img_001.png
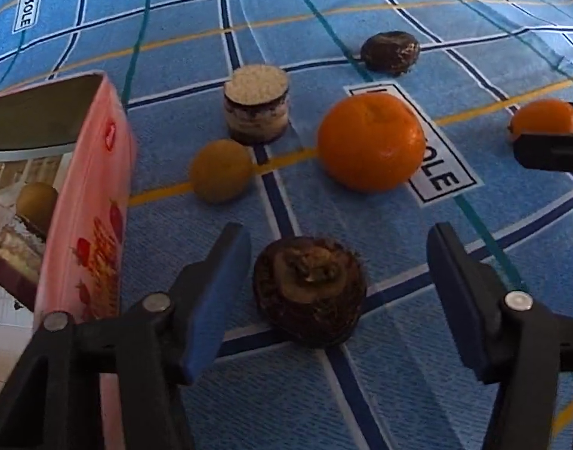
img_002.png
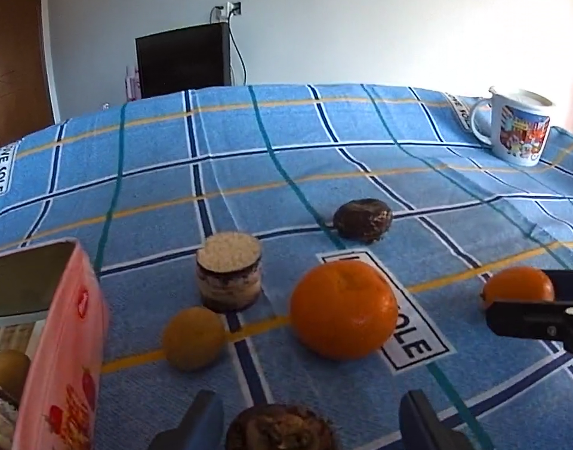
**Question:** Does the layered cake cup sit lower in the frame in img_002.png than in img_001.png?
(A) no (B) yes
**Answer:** B

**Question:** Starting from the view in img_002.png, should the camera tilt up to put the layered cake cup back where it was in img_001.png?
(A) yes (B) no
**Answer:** B

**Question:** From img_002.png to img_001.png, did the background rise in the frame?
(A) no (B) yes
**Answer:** B

